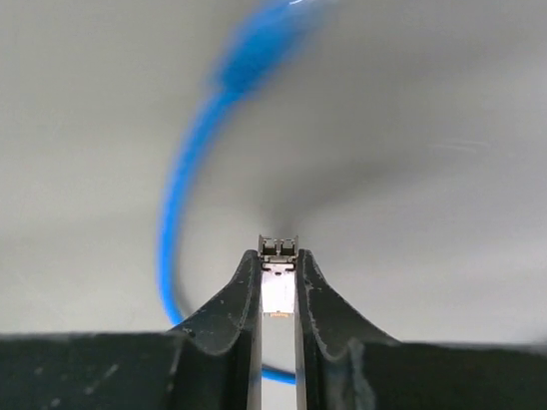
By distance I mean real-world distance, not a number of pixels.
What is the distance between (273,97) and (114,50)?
50 mm

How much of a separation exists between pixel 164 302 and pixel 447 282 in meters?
0.14

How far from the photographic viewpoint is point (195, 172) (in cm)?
14.8

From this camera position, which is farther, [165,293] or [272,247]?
[165,293]

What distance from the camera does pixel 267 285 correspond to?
0.495 feet

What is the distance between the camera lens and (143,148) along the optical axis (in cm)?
14.1

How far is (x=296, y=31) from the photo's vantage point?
4.47 inches

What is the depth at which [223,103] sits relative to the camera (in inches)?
5.08

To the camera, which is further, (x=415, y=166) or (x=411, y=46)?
(x=415, y=166)

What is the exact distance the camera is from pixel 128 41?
11.6 centimetres

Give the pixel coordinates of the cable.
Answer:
[177,214]

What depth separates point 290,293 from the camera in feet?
0.52

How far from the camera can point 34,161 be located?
0.14 metres

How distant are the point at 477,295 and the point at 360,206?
0.328 feet

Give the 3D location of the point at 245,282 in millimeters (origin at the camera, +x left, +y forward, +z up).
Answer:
(8, 111, -22)

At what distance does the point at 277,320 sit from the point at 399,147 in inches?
4.89

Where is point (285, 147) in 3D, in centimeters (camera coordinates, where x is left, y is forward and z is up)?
(-0.5, 14.1, 2.1)

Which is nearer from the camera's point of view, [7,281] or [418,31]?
[418,31]
